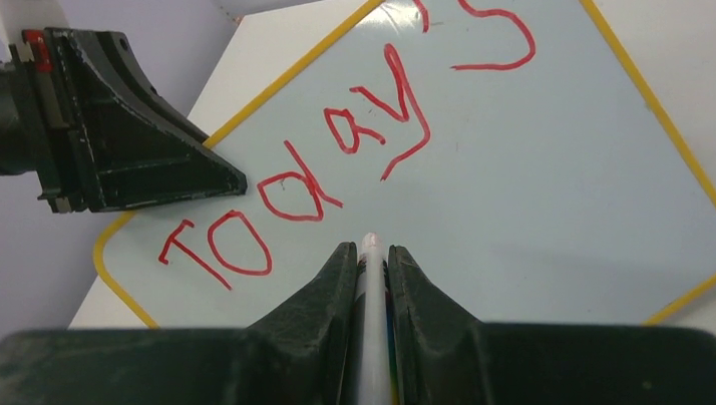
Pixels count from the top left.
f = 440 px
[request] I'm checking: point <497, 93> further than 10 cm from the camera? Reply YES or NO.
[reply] YES
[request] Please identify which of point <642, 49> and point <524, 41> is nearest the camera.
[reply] point <524, 41>
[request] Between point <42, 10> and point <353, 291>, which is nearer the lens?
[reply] point <353, 291>
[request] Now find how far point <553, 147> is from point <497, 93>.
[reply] 4.8 cm
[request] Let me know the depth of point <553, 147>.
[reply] 26.2 cm
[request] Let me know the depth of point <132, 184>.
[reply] 26.1 cm
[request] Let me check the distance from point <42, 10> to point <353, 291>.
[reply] 23.9 cm
